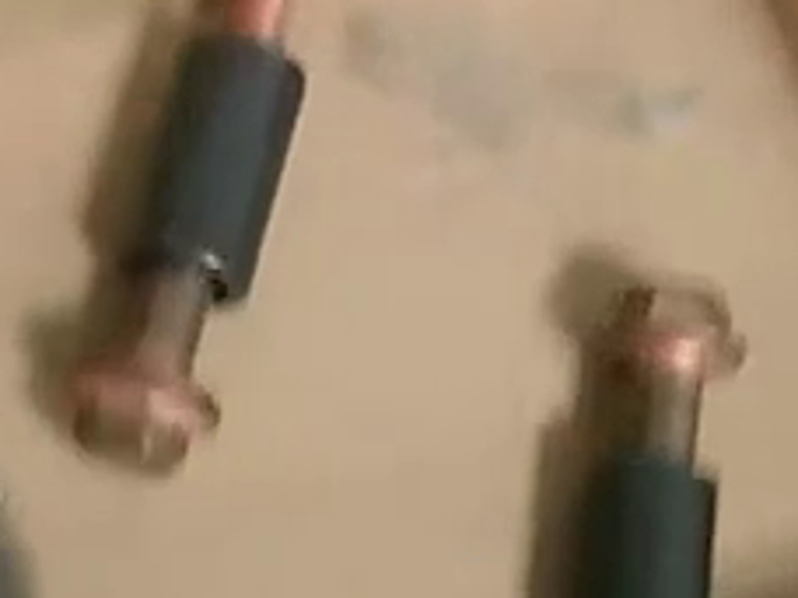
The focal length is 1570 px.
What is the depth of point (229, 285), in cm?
20.8
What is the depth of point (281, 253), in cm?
22.5
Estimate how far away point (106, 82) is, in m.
0.224
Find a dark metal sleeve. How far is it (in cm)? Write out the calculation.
Position in the image: (232, 110)
Edge pixels: (159, 149), (278, 180)
Size in the image = sqrt((278 - 159)^2 + (180 - 149)^2) = 123 px
Actual size ≈ 1.6 cm
Distance from the camera = focal length * actual size / size in the image = 1570 * 1.6 / 123 = 20.4 cm
